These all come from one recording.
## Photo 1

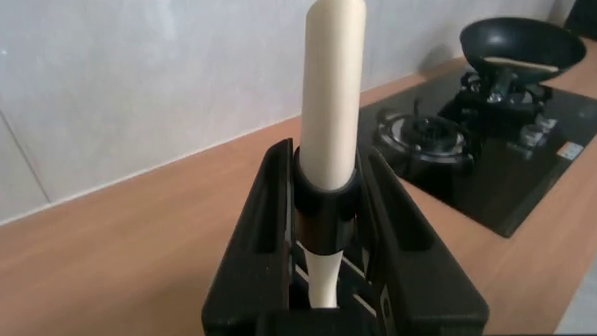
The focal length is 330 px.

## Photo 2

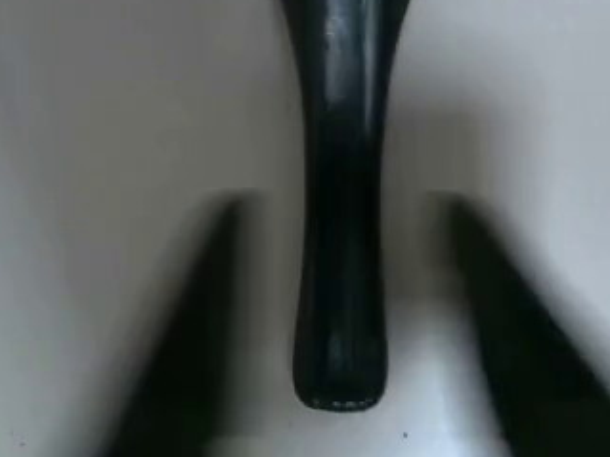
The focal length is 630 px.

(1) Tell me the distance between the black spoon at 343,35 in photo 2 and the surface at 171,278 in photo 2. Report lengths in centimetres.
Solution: 7.1 cm
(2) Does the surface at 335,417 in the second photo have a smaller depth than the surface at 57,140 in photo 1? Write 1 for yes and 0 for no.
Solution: 1
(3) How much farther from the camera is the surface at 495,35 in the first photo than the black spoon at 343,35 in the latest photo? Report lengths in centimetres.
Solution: 68.5 cm
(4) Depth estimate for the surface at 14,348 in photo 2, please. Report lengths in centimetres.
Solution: 15.6 cm
